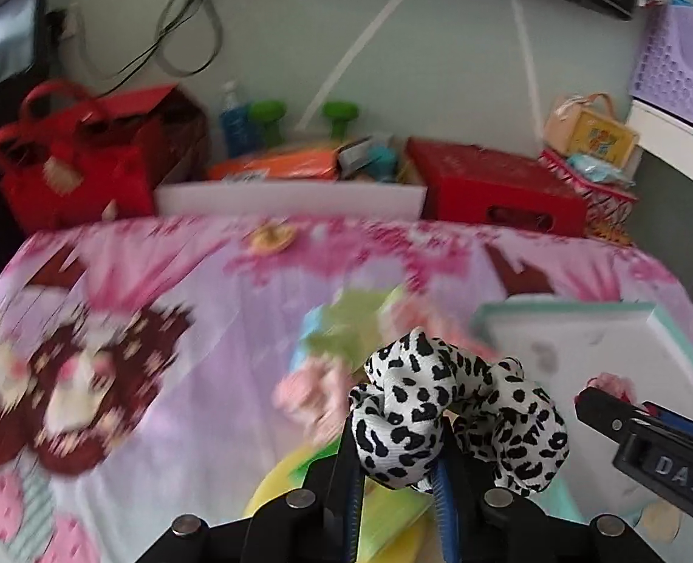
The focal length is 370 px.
Q: Determine whether the spot at pixel (299, 262) is positioned at a distance of less than 300 millimetres from the camera.
A: No
Q: Which is at less depth: the spot at pixel (150, 375) or the spot at pixel (305, 26)?
A: The spot at pixel (150, 375)
Q: If you measured from the camera, would the spot at pixel (642, 466) or the spot at pixel (550, 275) be closer?
A: The spot at pixel (642, 466)
Q: Which of the spot at pixel (687, 231) and the spot at pixel (314, 115) is the camera farther from?
A: The spot at pixel (687, 231)
Q: What's the as-the-crow-flies distance from the spot at pixel (642, 466) to the spot at pixel (299, 262)? In millimeters, please. Spell it out.
A: Three hundred eighty-seven millimetres
Q: In the actual world, the spot at pixel (314, 115) is how far from the spot at pixel (305, 26)? In millimeters, please. Spell it out.
A: Two hundred eight millimetres
